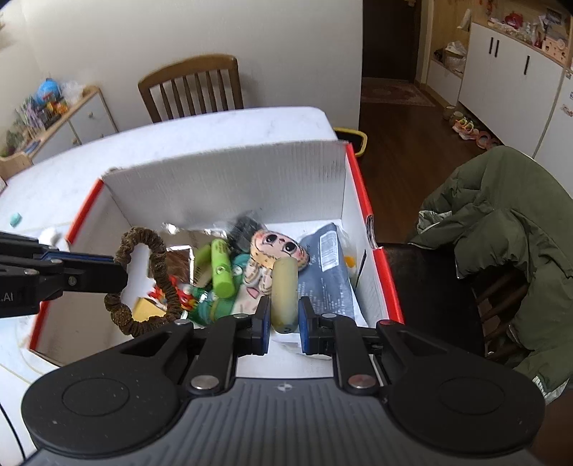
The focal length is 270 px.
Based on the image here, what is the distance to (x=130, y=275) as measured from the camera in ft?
0.966

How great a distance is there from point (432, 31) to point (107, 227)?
3028 millimetres

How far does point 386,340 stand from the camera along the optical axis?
0.251 ft

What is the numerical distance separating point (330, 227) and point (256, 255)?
6.7 cm

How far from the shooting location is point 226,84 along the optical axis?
993 millimetres

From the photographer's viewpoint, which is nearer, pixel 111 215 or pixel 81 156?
pixel 111 215

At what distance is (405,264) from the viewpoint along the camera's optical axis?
603 millimetres

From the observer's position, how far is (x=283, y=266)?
0.156 m

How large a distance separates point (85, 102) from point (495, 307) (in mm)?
1680

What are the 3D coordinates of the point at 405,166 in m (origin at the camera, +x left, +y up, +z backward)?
(-0.751, 0.448, -1.490)

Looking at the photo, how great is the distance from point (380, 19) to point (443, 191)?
7.917ft

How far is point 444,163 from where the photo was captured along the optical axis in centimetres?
150.3

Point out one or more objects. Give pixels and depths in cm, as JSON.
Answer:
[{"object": "yellowish cylinder", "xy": [285, 287], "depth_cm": 14.7}, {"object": "green tube", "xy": [220, 269], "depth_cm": 22.2}, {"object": "green jacket", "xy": [501, 222], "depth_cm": 38.9}, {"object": "wooden chair", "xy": [190, 86], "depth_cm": 98.9}, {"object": "brown scrunchie", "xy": [141, 235], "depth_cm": 16.1}, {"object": "blue packet", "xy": [328, 265], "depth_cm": 20.9}]

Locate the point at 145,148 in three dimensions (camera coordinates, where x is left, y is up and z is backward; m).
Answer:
(0.288, 0.190, -0.484)

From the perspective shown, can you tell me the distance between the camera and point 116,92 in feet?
3.280

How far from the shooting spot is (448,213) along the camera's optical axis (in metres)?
0.567

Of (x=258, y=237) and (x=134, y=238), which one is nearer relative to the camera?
(x=134, y=238)

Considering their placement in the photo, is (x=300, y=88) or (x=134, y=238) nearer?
(x=134, y=238)
